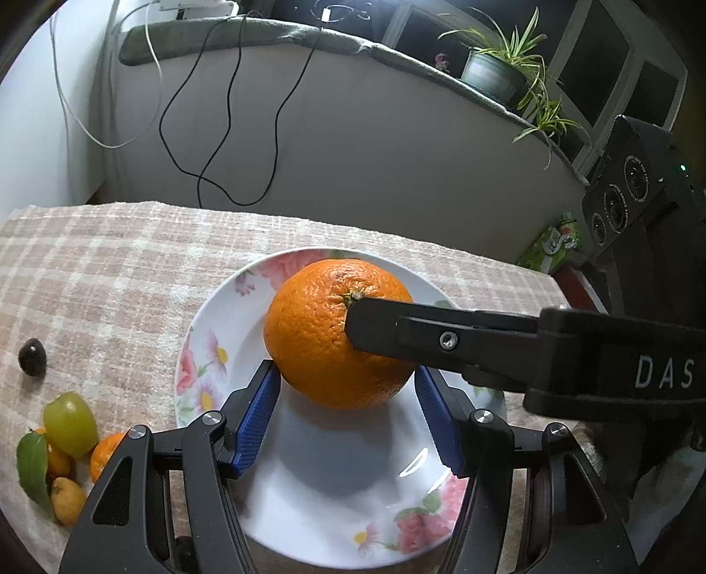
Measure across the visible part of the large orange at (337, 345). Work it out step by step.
Physical size ≈ 6.4 cm
Opposite edges: (336, 260), (339, 408)
Apparent size = sqrt((339 - 336)^2 + (408 - 260)^2) = 148 px
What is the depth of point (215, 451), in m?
0.06
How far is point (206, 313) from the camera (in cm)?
11.7
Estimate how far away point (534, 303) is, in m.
0.29
